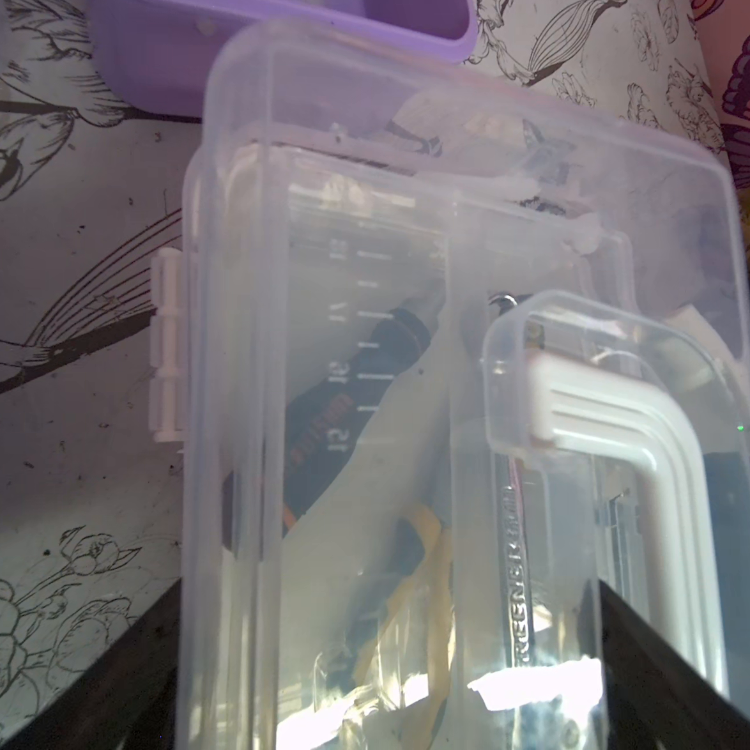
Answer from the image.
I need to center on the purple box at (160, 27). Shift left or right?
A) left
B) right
A
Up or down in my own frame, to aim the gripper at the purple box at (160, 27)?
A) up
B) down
A
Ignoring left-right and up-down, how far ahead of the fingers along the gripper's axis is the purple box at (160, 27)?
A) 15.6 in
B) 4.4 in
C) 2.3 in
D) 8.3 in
B
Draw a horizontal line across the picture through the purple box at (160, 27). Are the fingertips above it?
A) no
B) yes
A
